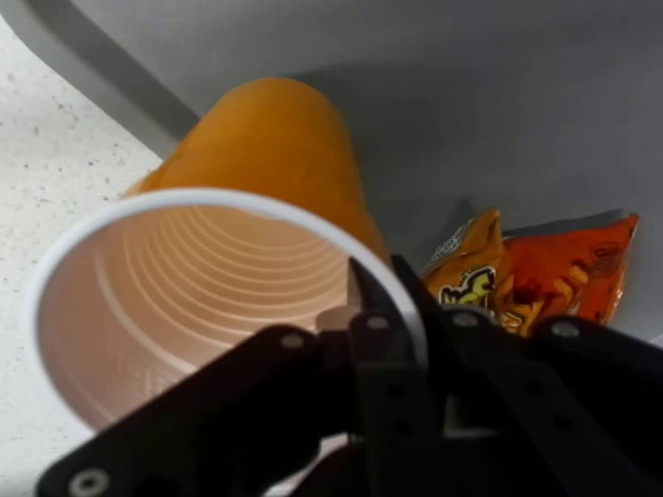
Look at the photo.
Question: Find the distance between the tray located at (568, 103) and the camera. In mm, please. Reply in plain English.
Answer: It's 275 millimeters away.

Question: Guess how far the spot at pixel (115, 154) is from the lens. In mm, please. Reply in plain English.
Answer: Roughly 268 millimeters from the viewpoint.

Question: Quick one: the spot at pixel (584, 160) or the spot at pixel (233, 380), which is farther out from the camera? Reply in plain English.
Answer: the spot at pixel (584, 160)

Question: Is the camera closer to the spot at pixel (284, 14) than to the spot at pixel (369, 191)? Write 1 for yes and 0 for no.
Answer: 1

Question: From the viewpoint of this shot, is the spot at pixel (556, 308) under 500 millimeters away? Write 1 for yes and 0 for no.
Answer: 1

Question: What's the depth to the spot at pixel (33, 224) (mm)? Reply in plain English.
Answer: The camera is 285 millimeters from the spot at pixel (33, 224).

